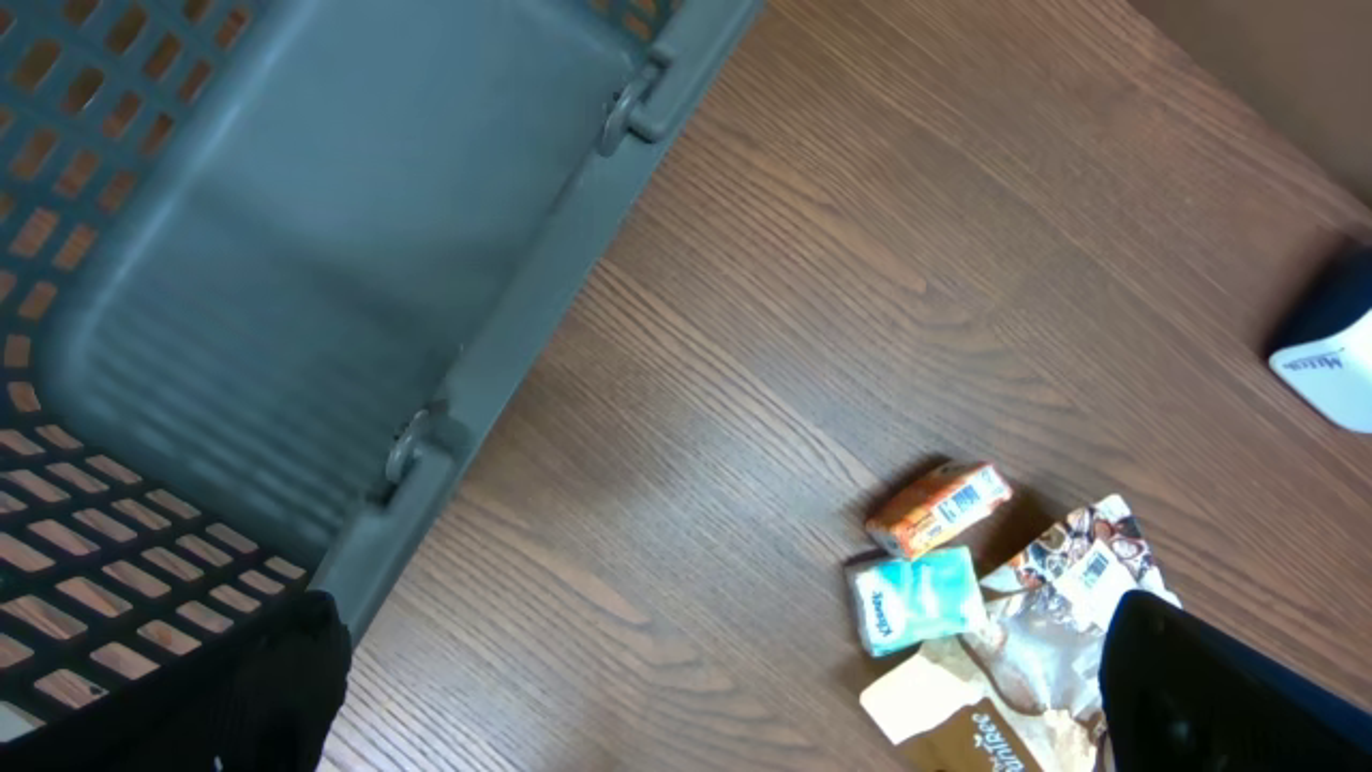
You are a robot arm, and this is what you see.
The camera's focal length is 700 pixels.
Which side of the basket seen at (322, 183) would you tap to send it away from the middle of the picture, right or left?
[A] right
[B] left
[A]
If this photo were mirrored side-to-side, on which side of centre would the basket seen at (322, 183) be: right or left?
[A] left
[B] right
[B]
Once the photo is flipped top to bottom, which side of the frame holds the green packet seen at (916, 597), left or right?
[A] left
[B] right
[B]
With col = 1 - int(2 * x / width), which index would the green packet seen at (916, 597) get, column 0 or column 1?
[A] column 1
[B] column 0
[B]
